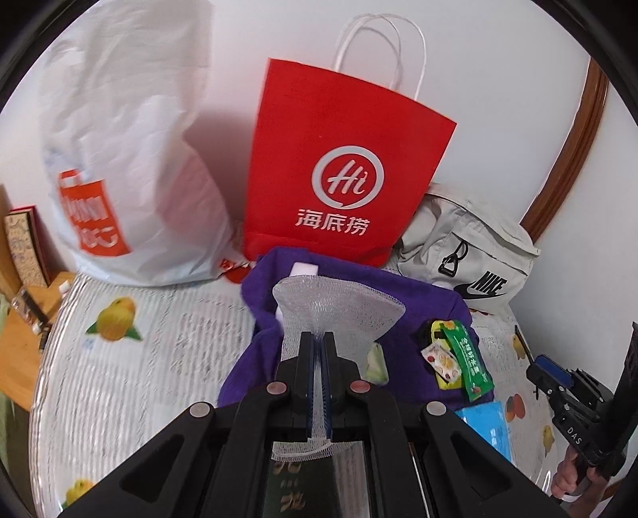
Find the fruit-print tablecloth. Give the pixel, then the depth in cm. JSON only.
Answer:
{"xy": [140, 359], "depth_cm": 21.3}

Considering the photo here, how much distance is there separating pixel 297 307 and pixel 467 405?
0.282m

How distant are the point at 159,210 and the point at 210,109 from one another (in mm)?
206

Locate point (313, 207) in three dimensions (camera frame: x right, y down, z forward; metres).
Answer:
(-0.002, -0.087, 0.295)

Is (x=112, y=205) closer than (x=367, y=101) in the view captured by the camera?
Yes

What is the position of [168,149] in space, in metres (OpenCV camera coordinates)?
(-0.120, -0.104, 0.153)

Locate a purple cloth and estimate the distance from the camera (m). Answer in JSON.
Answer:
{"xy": [425, 301], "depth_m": 0.378}

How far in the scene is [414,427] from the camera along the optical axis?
63 millimetres

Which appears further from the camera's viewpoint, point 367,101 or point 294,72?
point 367,101

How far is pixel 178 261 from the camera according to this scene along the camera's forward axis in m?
0.249

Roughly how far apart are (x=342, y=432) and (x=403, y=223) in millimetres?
318

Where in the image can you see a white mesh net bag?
[339, 309]

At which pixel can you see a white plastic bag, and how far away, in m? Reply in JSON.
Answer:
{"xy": [132, 159], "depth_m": 0.136}

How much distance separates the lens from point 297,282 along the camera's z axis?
5.55 inches

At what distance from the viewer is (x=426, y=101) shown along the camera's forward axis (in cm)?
29.3

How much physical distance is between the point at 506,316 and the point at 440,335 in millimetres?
317

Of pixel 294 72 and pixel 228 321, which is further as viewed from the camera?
pixel 228 321

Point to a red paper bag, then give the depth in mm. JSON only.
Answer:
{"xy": [339, 159], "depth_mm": 250}

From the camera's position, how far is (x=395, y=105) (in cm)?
20.3

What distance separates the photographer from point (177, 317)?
0.263 metres

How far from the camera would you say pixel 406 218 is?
32.5cm

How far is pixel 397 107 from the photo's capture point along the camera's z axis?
8.07 inches
